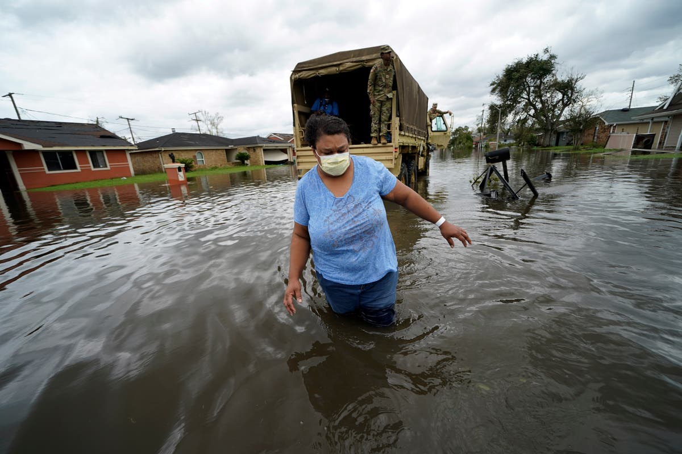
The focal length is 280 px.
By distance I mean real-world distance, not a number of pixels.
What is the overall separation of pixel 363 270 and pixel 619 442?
5.46 feet

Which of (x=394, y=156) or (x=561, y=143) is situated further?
(x=561, y=143)

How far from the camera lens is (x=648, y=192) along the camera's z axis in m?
7.34

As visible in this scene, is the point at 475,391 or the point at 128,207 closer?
the point at 475,391

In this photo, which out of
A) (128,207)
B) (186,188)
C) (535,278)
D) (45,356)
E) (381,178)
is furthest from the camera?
(186,188)

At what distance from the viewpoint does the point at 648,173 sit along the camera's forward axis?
34.6 feet

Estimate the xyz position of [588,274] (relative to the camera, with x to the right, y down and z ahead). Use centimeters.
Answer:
(292, 56, 327)

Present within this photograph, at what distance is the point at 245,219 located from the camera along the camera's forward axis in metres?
6.94

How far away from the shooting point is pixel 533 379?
193 centimetres

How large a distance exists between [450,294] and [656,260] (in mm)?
2774

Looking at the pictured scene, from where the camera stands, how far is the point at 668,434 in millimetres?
1522

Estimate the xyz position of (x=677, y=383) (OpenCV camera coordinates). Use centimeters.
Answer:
(221, 103, 182)

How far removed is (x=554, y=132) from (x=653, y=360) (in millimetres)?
50636

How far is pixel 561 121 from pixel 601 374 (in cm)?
4811

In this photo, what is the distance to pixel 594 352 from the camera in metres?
2.13

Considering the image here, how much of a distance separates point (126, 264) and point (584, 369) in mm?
5713

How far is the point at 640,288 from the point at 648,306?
40 centimetres

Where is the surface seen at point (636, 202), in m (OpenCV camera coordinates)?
(6.74, -0.55, 6.32)

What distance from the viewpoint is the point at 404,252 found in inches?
175

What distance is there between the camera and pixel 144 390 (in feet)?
6.76

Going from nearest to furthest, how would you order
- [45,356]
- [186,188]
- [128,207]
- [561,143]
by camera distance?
1. [45,356]
2. [128,207]
3. [186,188]
4. [561,143]

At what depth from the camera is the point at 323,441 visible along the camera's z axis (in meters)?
1.62

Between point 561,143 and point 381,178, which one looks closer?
point 381,178
